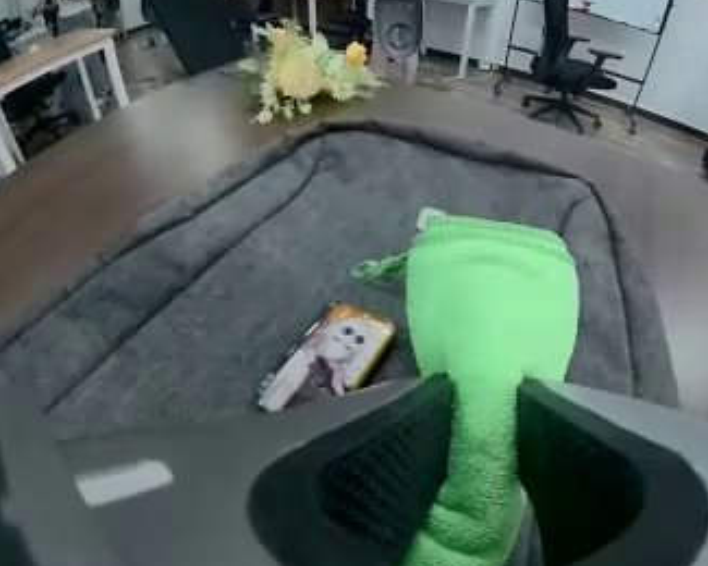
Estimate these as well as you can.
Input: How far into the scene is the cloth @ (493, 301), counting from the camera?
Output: Approx. 10.0 centimeters.
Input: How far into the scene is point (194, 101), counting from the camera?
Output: Approx. 51.1 centimeters.
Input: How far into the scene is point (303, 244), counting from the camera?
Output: Approx. 23.4 centimeters.
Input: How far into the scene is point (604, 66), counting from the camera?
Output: Approx. 179.6 centimeters.
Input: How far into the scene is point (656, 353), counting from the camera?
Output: Approx. 11.8 centimeters.
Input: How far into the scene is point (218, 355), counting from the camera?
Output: Approx. 18.4 centimeters.
